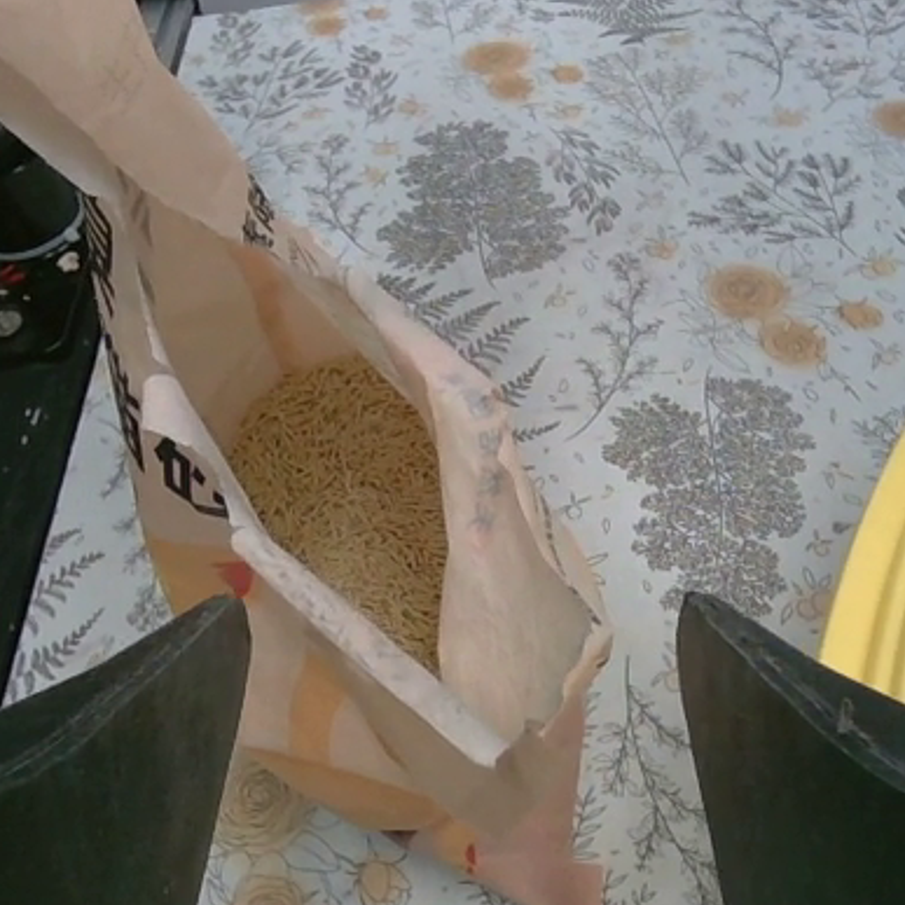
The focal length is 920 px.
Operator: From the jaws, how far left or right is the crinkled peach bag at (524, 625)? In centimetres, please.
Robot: 1.0 to the right
